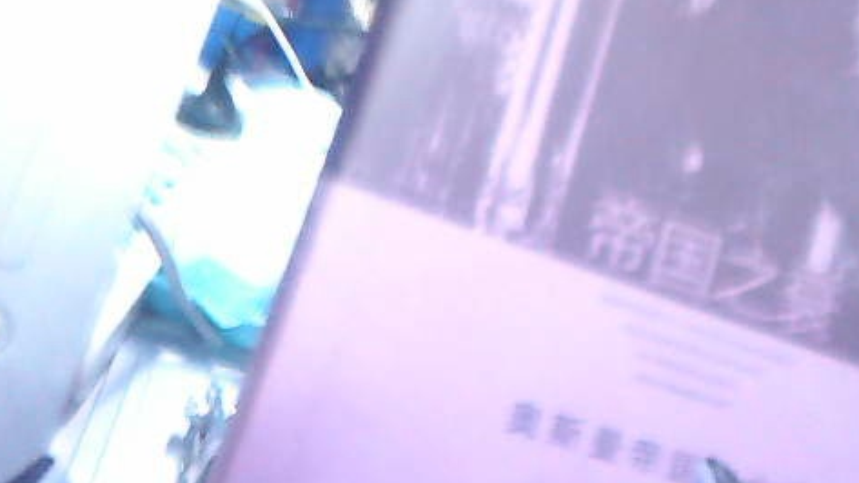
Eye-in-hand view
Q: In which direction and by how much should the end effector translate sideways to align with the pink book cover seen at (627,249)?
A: 4.0 centimeters right
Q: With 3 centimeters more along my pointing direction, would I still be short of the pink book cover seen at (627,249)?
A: yes
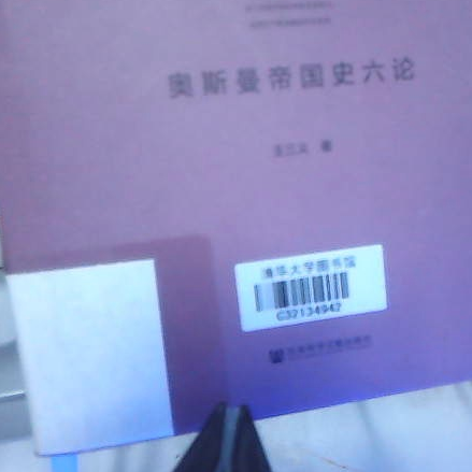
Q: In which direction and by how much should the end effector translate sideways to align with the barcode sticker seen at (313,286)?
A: 1.7 centimeters right
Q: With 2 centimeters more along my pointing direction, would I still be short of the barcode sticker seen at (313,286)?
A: yes
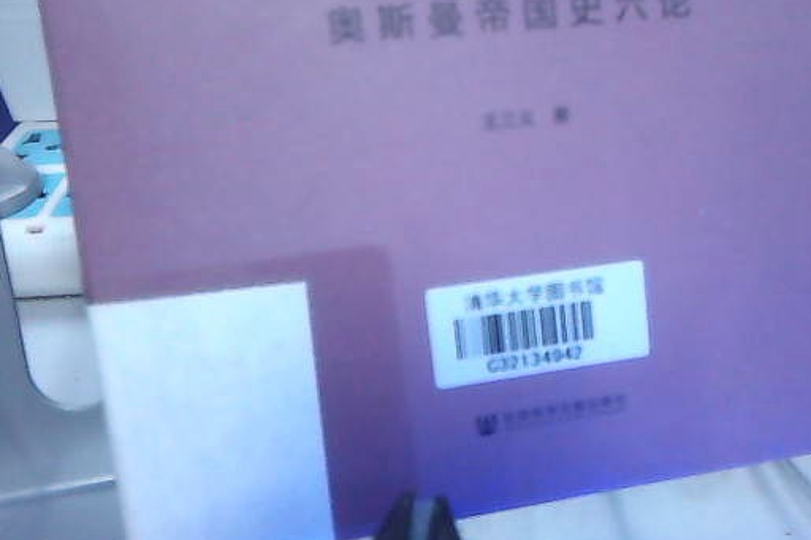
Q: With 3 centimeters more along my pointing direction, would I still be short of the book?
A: yes
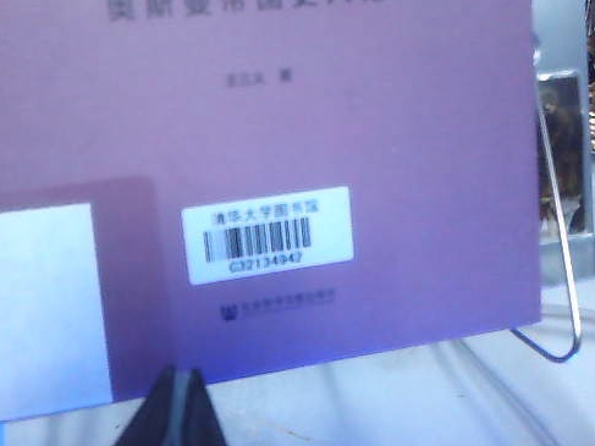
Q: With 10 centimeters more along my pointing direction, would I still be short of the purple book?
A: no
